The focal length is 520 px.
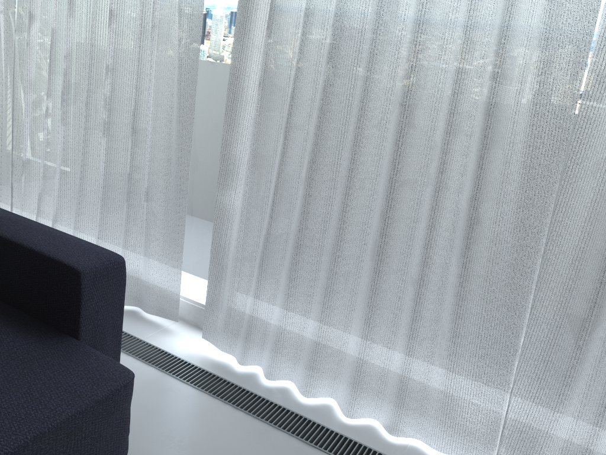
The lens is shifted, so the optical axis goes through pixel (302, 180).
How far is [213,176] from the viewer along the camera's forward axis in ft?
7.05

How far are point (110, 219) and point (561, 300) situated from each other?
1786mm

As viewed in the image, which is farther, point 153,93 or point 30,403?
point 153,93

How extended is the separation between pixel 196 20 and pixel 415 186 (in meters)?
1.03

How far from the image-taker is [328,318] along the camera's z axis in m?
1.77

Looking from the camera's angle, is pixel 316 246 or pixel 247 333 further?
pixel 247 333

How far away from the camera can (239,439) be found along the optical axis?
63.0 inches

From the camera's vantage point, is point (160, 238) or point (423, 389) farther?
point (160, 238)

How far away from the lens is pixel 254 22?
5.92 feet

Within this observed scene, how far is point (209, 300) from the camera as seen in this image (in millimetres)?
2027

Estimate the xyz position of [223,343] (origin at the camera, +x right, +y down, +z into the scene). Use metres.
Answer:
(-0.31, 0.63, 2.01)

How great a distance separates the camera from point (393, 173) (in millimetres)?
1577

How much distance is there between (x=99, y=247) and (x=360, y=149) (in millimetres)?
872

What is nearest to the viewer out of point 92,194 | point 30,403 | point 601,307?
point 30,403

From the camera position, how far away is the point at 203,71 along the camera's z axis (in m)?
2.11

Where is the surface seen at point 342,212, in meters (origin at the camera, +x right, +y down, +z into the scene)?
(0.13, 0.10, 1.70)

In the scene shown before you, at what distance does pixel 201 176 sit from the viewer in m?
2.18

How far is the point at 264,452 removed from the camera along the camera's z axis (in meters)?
1.56

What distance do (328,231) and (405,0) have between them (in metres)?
0.77

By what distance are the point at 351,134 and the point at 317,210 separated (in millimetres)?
280

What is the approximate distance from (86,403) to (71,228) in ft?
4.62

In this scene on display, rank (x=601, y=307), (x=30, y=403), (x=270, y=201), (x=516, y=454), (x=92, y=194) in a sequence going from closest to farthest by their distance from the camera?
(x=30, y=403) → (x=601, y=307) → (x=516, y=454) → (x=270, y=201) → (x=92, y=194)

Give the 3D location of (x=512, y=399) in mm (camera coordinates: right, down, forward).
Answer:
(611, 638, 1526)
